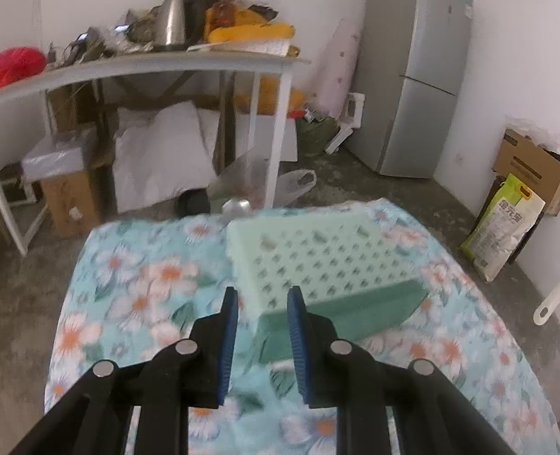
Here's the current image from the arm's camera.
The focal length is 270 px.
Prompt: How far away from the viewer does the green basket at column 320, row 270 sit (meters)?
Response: 0.251 meters

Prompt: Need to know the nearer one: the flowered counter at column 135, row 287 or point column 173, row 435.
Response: Point column 173, row 435

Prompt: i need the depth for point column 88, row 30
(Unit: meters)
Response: 0.455 meters

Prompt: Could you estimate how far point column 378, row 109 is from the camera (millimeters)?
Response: 1666 millimeters

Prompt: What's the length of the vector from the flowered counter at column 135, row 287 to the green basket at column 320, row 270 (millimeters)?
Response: 197 millimeters

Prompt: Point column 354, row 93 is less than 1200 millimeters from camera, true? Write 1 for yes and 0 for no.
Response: 0

